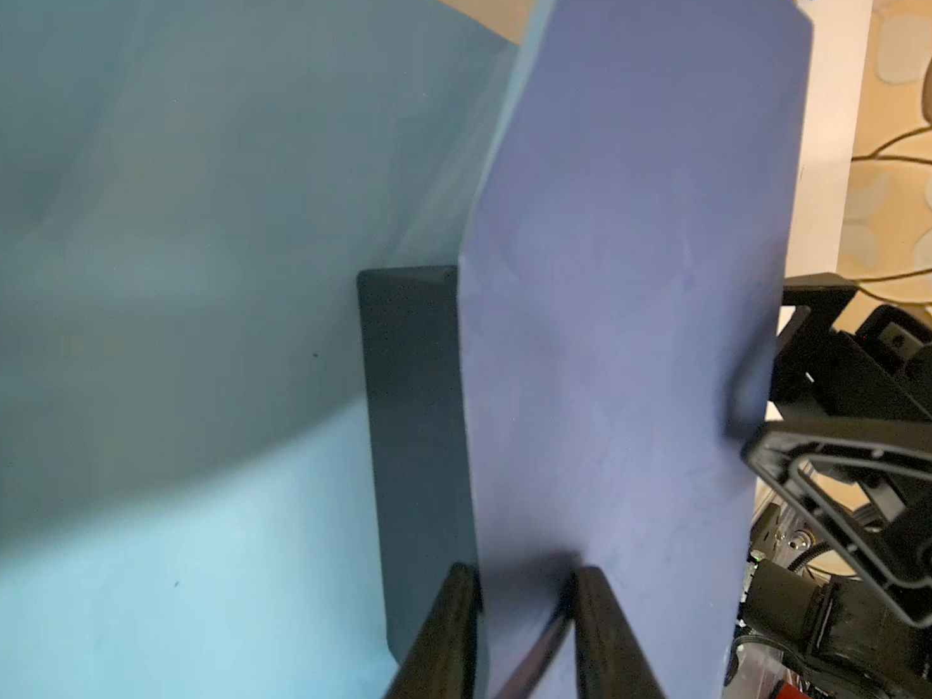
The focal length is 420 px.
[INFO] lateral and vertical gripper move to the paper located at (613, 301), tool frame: right 16 millimetres / up 60 millimetres
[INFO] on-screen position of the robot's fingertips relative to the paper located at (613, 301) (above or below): below
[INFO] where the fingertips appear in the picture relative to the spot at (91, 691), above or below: above
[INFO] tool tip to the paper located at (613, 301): 63 millimetres
